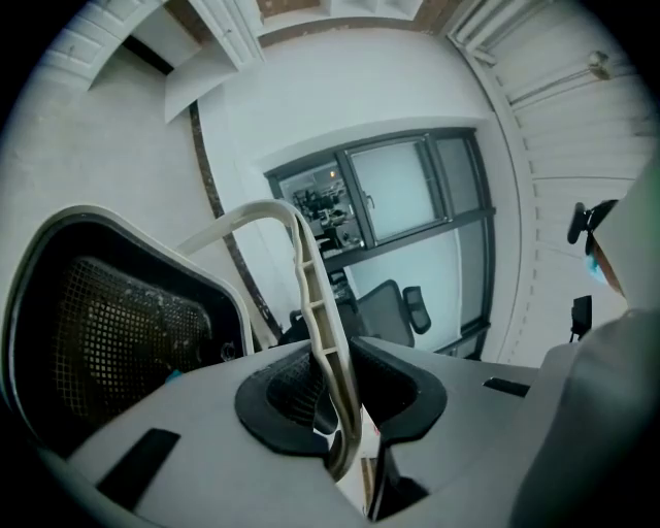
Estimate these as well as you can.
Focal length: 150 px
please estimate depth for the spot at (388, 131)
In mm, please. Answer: Around 932 mm
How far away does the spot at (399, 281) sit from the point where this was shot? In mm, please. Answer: Around 1422 mm
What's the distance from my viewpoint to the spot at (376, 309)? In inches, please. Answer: Around 35.9 in
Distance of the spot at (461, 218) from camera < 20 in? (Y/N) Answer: N
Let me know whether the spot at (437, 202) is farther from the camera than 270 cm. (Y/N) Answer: N
